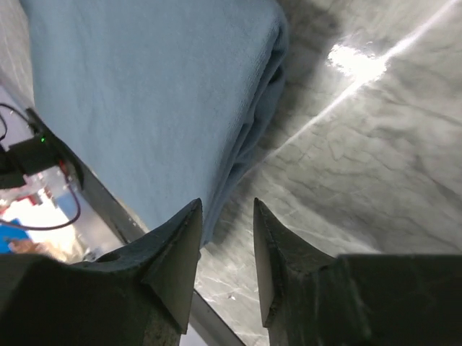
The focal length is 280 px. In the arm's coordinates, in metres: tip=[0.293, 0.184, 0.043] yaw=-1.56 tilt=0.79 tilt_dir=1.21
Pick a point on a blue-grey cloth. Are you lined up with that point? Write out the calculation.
Blue-grey cloth: pixel (159, 90)
Where the gripper would land if it went straight down: (264, 180)
Gap right in the picture ≈ -0.067 m
Gap up in the picture ≈ 0.044 m
Picture right, in the arm's axes = (cos(yaw), sin(yaw)) = (cos(-1.56), sin(-1.56)) = (0.011, -1.000)
Picture up, in the arm's axes = (-sin(yaw), cos(yaw)) = (1.000, 0.011)
Move = gap right × picture right + gap up × picture up = -0.067 × (0.011, -1.000) + 0.044 × (1.000, 0.011) = (0.043, 0.067) m
New position = tip + move = (0.293, 0.184) + (0.043, 0.067) = (0.336, 0.251) m
Length of the move = √(0.043² + 0.067²) = 0.080 m
Lined up (within 0.02 m)? 0.080 ≥ 0.02, so no
